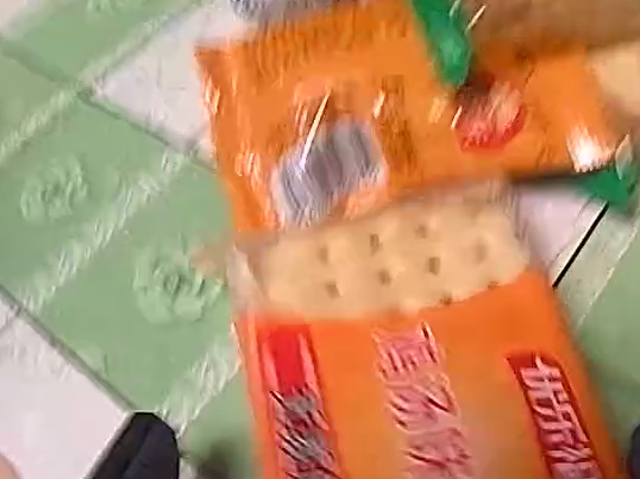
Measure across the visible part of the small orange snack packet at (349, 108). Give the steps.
Real span: about 8.8 cm
Edges: (212, 134), (591, 63)
Apparent span = sqrt((591 - 212)^2 + (134 - 63)^2) = 386 px
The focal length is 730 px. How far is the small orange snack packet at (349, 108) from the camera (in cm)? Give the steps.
Distance = focal length * real span / apparent span = 730 * 8.8 / 386 = 16.6 cm
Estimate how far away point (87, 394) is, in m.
0.14
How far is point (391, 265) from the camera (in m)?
0.13
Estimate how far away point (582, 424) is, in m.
0.11
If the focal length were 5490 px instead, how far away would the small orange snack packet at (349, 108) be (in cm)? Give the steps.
Distance = focal length * real span / apparent span = 5490 * 8.8 / 386 = 125.2 cm
